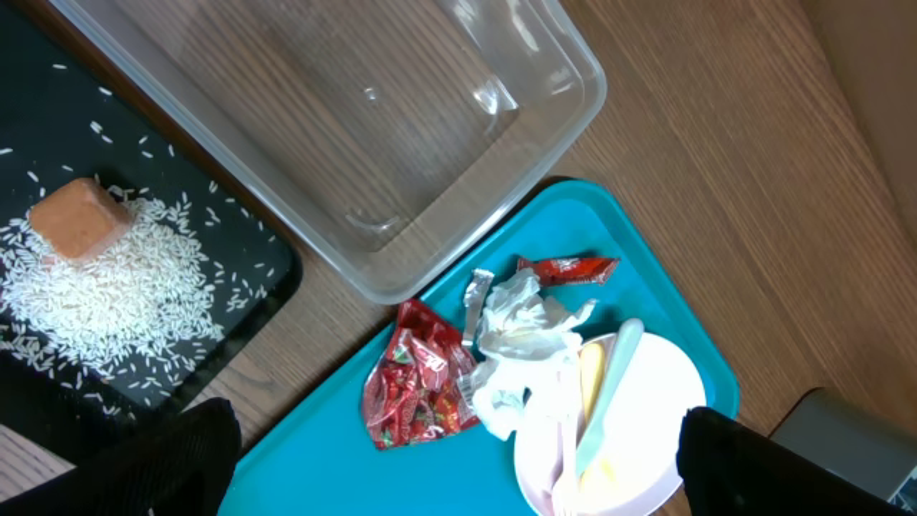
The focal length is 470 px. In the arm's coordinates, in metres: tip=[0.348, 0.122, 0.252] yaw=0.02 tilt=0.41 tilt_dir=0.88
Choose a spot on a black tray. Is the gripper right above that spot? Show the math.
Black tray: at (52, 98)
Spot straight below the gripper: (373, 273)
Offset right in the picture ≈ -0.180 m
Offset up in the picture ≈ 0.098 m
Picture right, in the arm's axes = (cos(yaw), sin(yaw)) = (cos(0.02), sin(0.02)) = (1.000, 0.020)
Picture up, in the arm's axes = (-sin(yaw), cos(yaw)) = (-0.020, 1.000)
Move = offset right * picture right + offset up * picture up = -0.180 * (1.000, 0.020) + 0.098 * (-0.020, 1.000) = (-0.182, 0.094) m
Target = tip + move = (0.348, 0.122) + (-0.182, 0.094) = (0.166, 0.216) m
Length of the move = sqrt((-0.182)^2 + 0.094^2) = 0.205 m
Lined up (within 0.02 m)? 0.205 >= 0.02, so no
